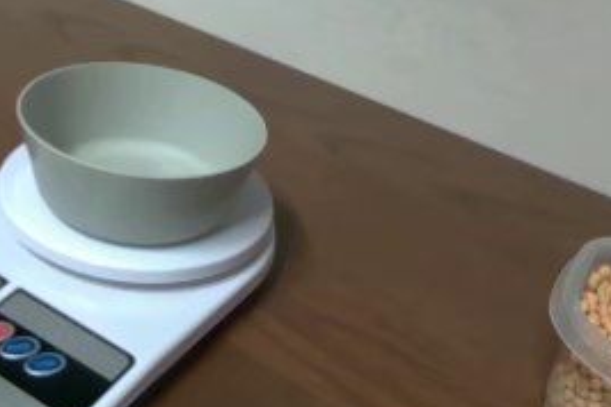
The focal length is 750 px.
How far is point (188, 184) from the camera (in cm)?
32.2
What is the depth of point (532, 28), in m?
0.593
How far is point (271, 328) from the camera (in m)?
0.375
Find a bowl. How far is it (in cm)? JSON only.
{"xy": [143, 138], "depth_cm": 41.5}
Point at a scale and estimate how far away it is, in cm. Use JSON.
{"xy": [42, 316], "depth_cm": 32.1}
